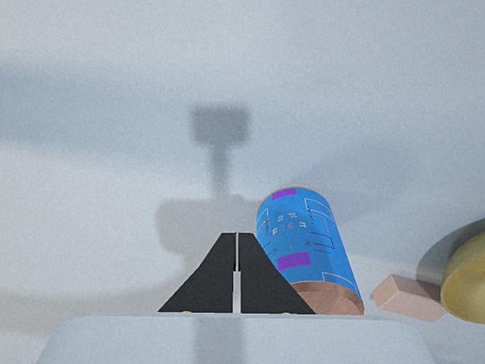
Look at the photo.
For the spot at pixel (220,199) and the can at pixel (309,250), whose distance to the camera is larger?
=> The spot at pixel (220,199) is farther.
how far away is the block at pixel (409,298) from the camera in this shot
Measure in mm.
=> 317 mm from the camera.
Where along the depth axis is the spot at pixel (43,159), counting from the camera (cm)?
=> Depth: 25.8 cm.
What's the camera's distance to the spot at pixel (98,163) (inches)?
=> The camera is 10.2 in from the spot at pixel (98,163).
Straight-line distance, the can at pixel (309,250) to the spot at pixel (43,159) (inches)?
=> Estimated: 9.9 in.
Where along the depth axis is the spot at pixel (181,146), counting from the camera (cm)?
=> Roughly 24.5 cm from the viewpoint.
